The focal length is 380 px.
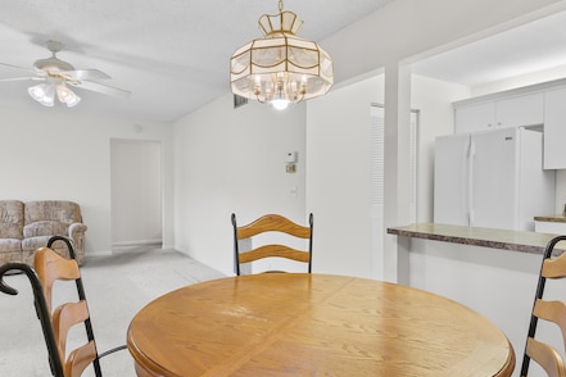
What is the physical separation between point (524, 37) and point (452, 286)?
87.7 inches

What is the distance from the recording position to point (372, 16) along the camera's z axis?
107 inches

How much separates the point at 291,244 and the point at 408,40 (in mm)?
2074

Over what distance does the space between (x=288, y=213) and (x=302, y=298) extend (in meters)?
2.33

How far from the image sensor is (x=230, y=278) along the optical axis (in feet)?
5.65

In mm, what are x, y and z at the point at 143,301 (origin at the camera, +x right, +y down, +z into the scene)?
(-1390, 1128, 3758)

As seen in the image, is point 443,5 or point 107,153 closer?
point 443,5

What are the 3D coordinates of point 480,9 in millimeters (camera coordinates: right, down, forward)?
(1046, -948, 2071)

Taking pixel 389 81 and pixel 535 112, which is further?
pixel 535 112

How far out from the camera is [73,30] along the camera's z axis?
2906mm

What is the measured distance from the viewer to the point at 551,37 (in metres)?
3.21

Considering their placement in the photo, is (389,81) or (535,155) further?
(535,155)

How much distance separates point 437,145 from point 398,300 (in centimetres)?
312

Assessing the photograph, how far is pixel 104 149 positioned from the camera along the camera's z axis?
6.41 m

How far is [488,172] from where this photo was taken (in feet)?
12.1

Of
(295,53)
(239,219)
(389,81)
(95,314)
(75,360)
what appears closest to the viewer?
(75,360)

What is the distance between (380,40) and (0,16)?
8.70 feet

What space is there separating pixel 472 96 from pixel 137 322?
4.63 metres

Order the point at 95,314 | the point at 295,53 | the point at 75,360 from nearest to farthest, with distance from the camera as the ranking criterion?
the point at 75,360 → the point at 295,53 → the point at 95,314

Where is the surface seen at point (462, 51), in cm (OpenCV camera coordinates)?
(160, -122, 349)

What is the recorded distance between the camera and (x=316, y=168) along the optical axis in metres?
3.52

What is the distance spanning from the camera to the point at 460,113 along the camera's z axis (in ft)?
14.8

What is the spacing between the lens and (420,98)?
421 centimetres
